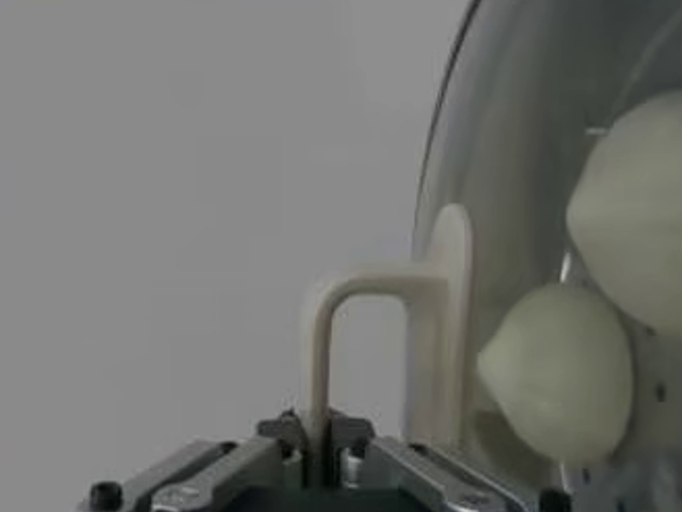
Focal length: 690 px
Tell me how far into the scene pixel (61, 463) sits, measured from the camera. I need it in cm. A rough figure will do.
53
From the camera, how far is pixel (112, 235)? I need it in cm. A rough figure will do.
52
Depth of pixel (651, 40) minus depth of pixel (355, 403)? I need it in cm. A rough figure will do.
-31
